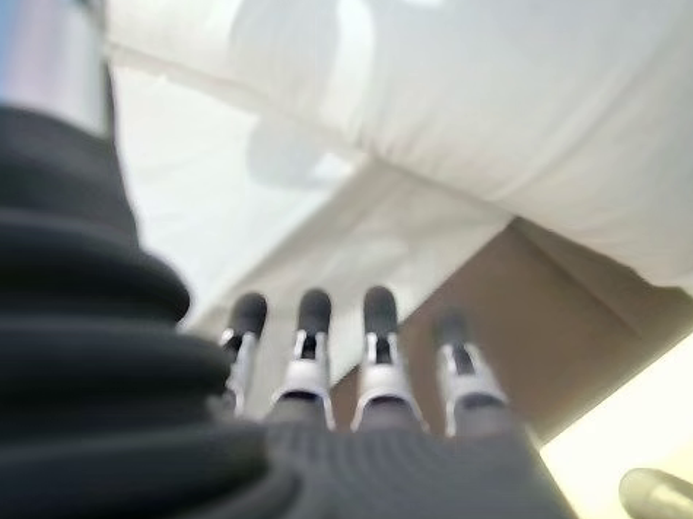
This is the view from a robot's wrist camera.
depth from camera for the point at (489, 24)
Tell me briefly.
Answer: The point at (489, 24) is at a depth of 12.7 inches.
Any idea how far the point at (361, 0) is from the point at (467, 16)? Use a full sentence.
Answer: distance from the point at (361, 0) to the point at (467, 16) is roughly 3.5 inches
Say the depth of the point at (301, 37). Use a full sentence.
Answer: The picture puts the point at (301, 37) at a depth of 15.1 inches.
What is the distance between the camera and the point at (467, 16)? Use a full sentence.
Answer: The point at (467, 16) has a depth from the camera of 12.9 inches.
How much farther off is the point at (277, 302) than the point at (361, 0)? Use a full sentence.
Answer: The additional distance from the camera to the point at (277, 302), beyond the point at (361, 0), is 3.6 inches.
